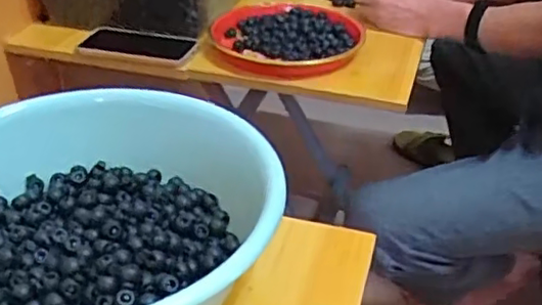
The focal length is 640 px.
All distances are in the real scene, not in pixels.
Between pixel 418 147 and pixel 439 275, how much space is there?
73.7 cm

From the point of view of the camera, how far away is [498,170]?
2.821 ft

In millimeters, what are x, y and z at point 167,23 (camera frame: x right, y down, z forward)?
(-155, -193, 952)

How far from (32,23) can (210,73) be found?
1.002 feet

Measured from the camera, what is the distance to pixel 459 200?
84.3 cm

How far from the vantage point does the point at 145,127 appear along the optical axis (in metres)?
0.599

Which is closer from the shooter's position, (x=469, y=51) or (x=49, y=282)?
(x=49, y=282)

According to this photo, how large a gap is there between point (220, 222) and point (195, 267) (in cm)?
5.8

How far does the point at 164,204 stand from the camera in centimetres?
54.9

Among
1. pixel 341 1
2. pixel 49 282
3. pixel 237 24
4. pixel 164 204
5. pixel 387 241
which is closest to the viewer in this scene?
pixel 49 282

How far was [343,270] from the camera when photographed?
0.547m

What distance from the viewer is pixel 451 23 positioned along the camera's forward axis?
929 millimetres

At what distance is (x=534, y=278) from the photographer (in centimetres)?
111.5

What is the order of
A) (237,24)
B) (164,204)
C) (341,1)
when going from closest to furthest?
(164,204)
(237,24)
(341,1)

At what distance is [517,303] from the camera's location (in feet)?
3.740

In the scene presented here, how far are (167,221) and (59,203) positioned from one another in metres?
0.103

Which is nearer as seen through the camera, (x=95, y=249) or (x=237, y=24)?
(x=95, y=249)

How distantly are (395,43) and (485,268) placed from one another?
0.344m

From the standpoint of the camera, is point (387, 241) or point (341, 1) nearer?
point (387, 241)

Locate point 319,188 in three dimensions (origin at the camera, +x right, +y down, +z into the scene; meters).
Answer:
(0.112, 0.083, 1.491)

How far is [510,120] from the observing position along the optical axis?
1118mm

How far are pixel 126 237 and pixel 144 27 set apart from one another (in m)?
0.540

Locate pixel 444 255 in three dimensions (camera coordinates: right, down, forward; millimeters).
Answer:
(223, 132, 842)
